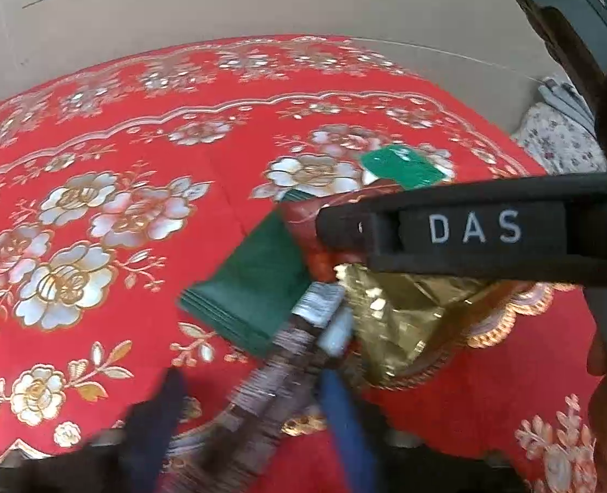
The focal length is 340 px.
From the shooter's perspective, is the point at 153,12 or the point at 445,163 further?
the point at 153,12

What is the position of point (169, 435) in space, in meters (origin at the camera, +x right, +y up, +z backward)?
(-0.040, -0.058, -0.084)

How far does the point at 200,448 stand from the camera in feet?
0.292

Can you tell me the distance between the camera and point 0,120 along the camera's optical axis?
0.290 m

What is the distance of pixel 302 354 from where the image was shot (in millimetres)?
114

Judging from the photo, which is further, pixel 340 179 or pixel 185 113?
pixel 185 113

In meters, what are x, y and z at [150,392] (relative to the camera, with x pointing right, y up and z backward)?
(-0.058, -0.055, -0.109)

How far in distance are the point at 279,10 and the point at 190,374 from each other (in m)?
0.613

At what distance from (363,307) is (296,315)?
1.02 inches

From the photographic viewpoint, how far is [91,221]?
168 millimetres

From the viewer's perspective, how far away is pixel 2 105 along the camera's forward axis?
335mm

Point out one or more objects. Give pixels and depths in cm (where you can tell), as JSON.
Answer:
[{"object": "gold foil packet", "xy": [399, 324], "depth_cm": 12.1}, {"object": "patterned cloth", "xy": [557, 139]}, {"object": "red flowered tablecloth", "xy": [40, 161], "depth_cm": 21.3}, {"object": "dark green packet", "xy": [258, 286], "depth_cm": 13.7}, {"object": "long dark brown bar wrapper", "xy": [252, 422], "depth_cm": 9.6}]

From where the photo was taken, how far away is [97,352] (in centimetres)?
11.6

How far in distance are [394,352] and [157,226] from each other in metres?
0.135

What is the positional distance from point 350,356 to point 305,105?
24.0 centimetres

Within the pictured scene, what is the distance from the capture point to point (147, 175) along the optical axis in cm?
20.0

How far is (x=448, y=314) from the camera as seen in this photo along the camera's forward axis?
11.9 centimetres
